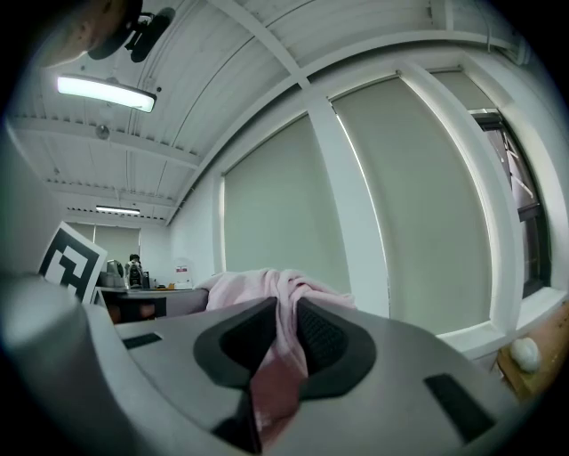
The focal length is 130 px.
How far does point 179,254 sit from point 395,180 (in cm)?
424.5

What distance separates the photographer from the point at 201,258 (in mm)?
1909

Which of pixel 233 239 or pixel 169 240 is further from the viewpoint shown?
pixel 169 240

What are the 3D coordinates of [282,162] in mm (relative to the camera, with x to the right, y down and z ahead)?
(-60, -719, 1281)

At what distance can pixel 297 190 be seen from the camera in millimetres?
1153

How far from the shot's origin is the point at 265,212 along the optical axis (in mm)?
1360

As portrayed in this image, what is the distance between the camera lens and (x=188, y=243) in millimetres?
2409

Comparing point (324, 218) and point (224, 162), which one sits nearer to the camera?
point (324, 218)

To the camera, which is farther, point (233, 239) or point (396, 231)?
point (233, 239)

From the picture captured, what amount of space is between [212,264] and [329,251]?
1.540 m

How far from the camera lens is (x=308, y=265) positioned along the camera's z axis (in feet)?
3.433

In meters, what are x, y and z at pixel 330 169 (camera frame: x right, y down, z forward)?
(0.290, -0.436, 0.855)

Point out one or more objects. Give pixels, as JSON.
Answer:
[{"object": "pink cloth", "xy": [282, 344]}]

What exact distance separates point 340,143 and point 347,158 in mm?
136

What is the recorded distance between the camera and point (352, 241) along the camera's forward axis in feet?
2.430

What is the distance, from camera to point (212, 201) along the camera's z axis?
5.890 feet

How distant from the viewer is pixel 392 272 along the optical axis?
699 mm

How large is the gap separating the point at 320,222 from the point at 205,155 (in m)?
2.203
